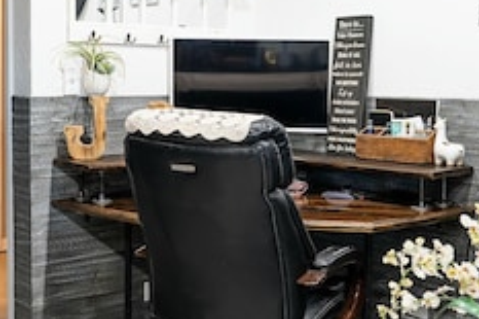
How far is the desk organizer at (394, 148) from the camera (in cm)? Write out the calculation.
Edges: (355, 148), (434, 148)
Actual span ~ 33.2 cm
Span in the image = 434 - 355 = 79 px
Focal length ~ 730 px
Distance = focal length * actual span / span in the image = 730 * 33.2 / 79 = 306.8 cm
